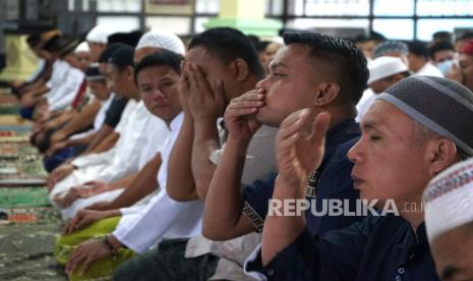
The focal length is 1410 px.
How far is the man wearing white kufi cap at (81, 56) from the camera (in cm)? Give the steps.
Endpoints: (79, 43), (84, 71)
Real size: about 30.3 cm
Apparent size = sqrt((84 - 79)^2 + (71 - 43)^2) = 28 px
Distance from the camera = focal length * real size / apparent size = 1410 * 30.3 / 28 = 1525.8 cm
